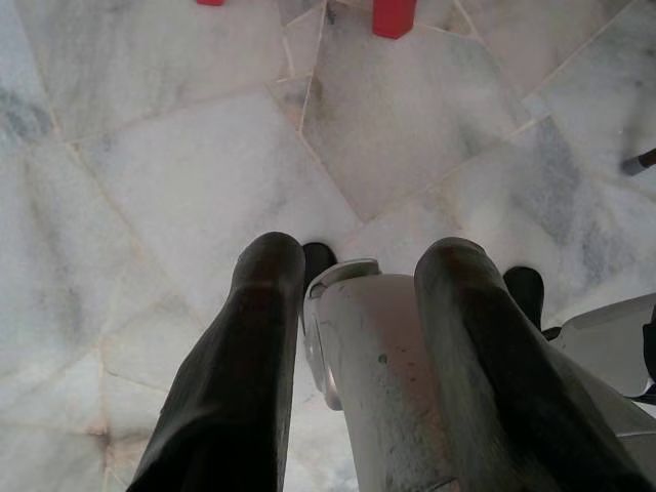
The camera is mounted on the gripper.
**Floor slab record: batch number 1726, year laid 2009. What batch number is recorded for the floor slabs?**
The recorded batch number for the floor slabs is 1726.

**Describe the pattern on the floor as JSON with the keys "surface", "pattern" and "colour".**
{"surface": "floor", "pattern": "marble-like veins and patches on irregular, angular slabs", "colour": "pale grey and white"}

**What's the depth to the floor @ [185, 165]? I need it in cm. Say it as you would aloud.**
sixty-three centimetres

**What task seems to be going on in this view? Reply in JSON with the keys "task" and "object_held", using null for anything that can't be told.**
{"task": null, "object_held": null}

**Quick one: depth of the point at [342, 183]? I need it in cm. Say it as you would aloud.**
sixty-four centimetres

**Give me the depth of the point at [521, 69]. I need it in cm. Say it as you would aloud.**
sixty-four centimetres

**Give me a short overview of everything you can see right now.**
You are looking down at a pale, marble-like floor made of irregular slabs. Two dark gripper fingers reach in from the bottom, with a worn whitish-grey piece between them and another grey part at the right. Small red objects show at the top edge, and a dark, thin tip pokes in from the right.

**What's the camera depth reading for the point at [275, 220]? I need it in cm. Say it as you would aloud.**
sixty-four centimetres

